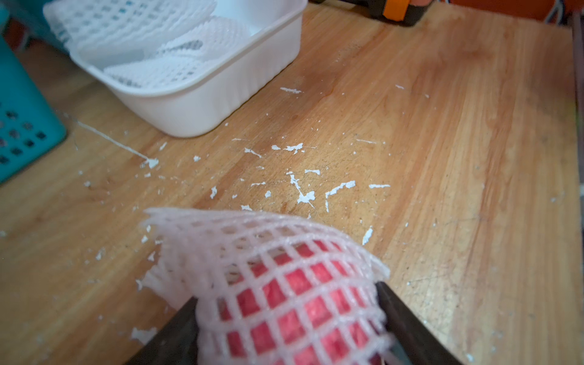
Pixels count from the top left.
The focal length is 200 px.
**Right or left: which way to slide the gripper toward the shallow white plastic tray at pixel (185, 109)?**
left

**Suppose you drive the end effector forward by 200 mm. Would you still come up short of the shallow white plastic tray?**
No.

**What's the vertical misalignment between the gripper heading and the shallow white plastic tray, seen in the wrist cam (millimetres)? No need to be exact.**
up: 55

